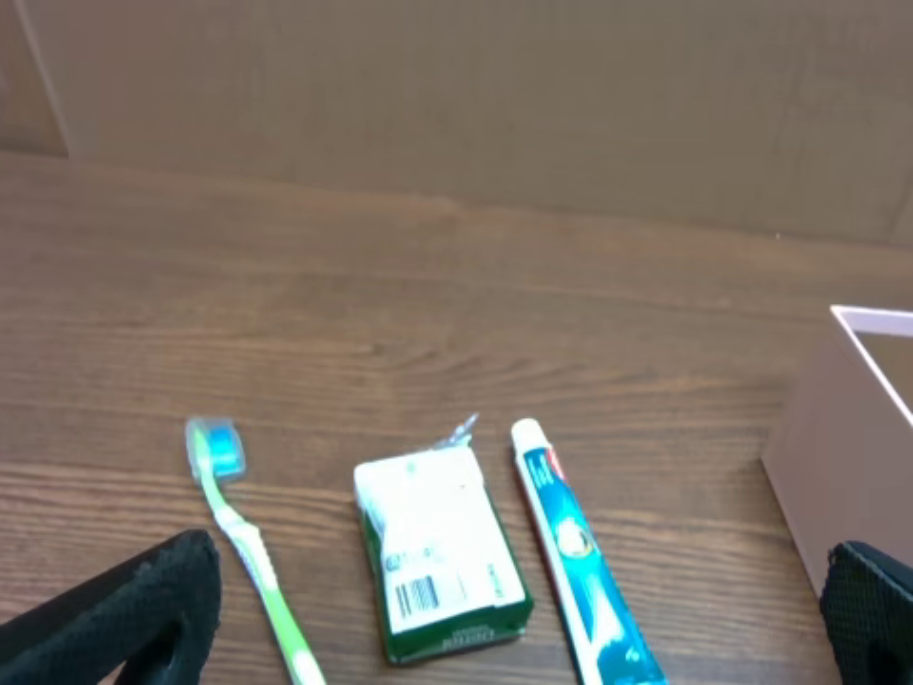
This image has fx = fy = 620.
Prompt: Is the green packet at (455, 602) too wide to fit between the fingers when they open to 1 inch?
A: Yes
B: No
Response: A

Prompt: Taking the green packet at (455, 602) as the fixed target, in which direction, right or left, must the green toothbrush at (213, 444) travel within the frame?
A: left
B: right
Response: B

Prompt: left or right: which way must the toothpaste tube at (598, 619) shift to be centred horizontally in the frame?
A: left
B: right
Response: A

Prompt: The toothpaste tube at (598, 619) stays where it is. Does the green toothbrush at (213, 444) need to move up or down in the image to get there?
A: up
B: down
Response: B

Prompt: relative to the green toothbrush at (213, 444), is the green packet at (455, 602) down or up in the photo
A: up
B: down
Response: B

